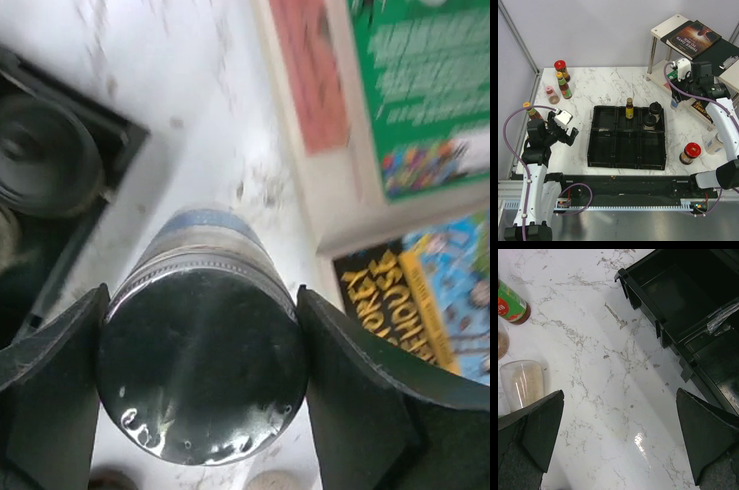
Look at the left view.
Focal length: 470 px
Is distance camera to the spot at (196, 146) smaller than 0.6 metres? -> yes
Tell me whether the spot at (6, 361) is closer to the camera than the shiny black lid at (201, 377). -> yes
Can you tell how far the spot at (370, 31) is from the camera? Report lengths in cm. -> The camera is 29.4 centimetres from the spot at (370, 31).
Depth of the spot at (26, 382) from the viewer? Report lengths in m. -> Looks like 0.078 metres.
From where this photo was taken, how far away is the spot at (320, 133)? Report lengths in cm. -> About 31.4 centimetres from the camera.
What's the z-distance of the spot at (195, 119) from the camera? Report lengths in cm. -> It's roughly 36.6 centimetres from the lens.
